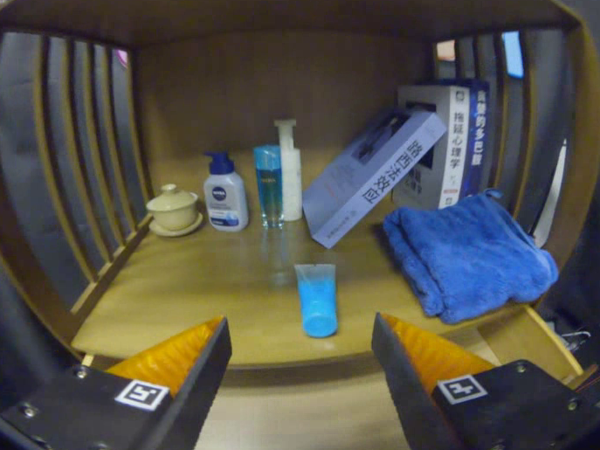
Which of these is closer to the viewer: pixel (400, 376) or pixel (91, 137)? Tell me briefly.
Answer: Pixel (400, 376) is closer to the camera.
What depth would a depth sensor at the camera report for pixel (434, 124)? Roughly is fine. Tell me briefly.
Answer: 323 millimeters.
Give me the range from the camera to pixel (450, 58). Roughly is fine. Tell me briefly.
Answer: Looks like 385 millimeters.
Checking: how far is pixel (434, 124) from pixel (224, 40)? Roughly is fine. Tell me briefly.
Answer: Approximately 371 millimeters.
